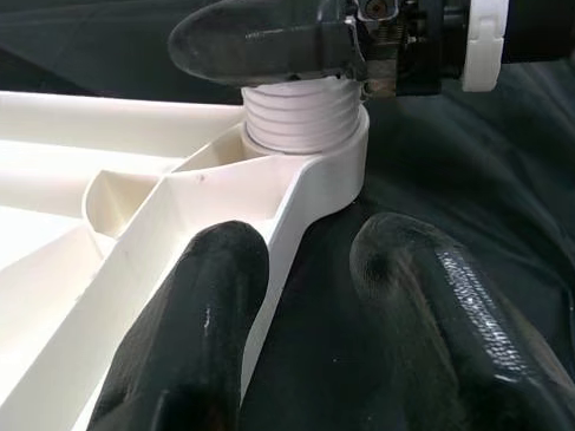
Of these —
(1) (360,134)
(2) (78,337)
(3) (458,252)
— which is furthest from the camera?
(1) (360,134)

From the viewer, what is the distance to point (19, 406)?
119 mm

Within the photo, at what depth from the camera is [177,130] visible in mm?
220

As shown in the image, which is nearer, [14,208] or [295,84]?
[295,84]

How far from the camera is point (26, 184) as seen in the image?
0.23 meters

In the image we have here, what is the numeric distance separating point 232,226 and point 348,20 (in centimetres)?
8.3

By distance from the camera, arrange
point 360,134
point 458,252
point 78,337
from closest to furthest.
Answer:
point 458,252, point 78,337, point 360,134

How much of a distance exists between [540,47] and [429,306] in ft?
0.40

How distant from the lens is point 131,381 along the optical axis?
0.06 meters

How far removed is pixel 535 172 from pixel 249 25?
0.16 meters

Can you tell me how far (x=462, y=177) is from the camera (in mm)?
231

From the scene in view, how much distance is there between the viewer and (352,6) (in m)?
0.14

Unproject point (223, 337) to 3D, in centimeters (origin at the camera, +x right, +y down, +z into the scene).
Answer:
(-0.9, 1.7, 6.5)

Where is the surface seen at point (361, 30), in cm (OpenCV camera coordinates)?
(2.3, -5.6, 14.6)

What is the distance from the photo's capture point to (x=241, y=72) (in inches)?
6.32

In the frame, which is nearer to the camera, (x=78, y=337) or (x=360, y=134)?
(x=78, y=337)

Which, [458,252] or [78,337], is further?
[78,337]

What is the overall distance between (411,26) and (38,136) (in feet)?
0.64

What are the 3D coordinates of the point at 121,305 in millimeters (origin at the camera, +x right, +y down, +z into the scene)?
(-55, 30, 156)

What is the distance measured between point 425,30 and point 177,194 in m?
0.11

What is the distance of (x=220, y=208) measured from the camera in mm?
192

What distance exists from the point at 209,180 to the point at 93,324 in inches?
2.69

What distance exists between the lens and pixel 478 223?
0.22 meters
